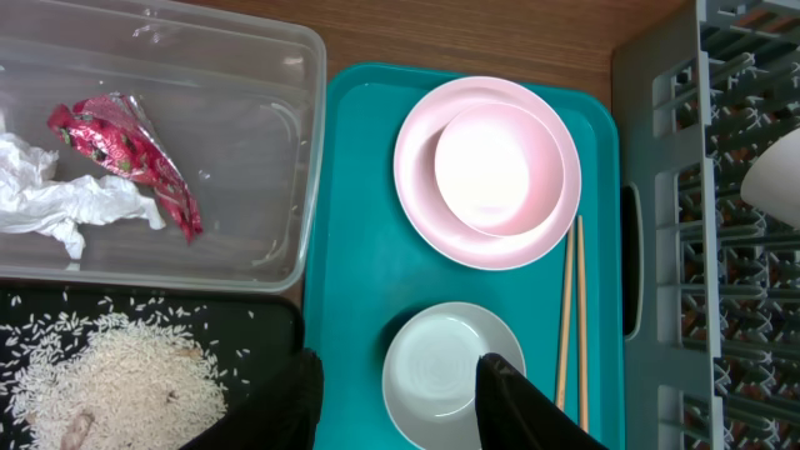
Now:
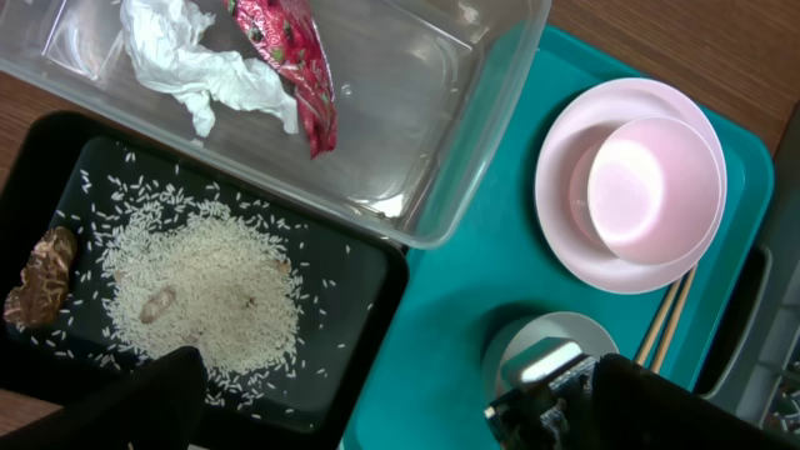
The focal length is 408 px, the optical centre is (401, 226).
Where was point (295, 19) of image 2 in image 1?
[129, 131]
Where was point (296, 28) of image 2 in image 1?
[133, 137]
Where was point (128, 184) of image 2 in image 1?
[19, 326]
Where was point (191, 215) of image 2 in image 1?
[91, 334]
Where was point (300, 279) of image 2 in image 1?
[214, 357]
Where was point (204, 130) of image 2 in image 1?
[76, 253]
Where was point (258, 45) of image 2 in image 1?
[104, 163]
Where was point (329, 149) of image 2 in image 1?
[198, 231]
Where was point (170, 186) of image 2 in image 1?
[63, 314]
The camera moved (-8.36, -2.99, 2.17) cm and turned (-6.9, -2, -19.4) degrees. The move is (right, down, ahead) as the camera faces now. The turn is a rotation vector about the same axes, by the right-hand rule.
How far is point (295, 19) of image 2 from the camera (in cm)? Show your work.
In image 1: (129, 131)
Lens distortion: small
Without the rotation = (129, 131) rotated by (6.9, 2, 19.4) degrees = (192, -6)
Shift in x = 192 - 295 = -103 px
Pixels from centre = 192 - 401 = -209 px
Depth = (focal length * move right - pixels from centre * move ahead) / shift = (408 * (-8.36) - (-209) * 2.17) / (-103) = (-3410.88 - (-453.53)) / (-103) = -2957.35 / (-103) = 28.7 cm
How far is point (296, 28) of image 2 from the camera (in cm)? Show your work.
In image 1: (133, 137)
Lens distortion: small
Without the rotation = (133, 137) rotated by (6.9, 2, 19.4) degrees = (195, 2)
Shift in x = 195 - 296 = -101 px
Pixels from centre = 195 - 401 = -206 px
Depth = (focal length * move right - pixels from centre * move ahead) / shift = (408 * (-8.36) - (-206) * 2.17) / (-101) = (-3410.88 - (-447.02)) / (-101) = -2963.86 / (-101) = 29.3 cm
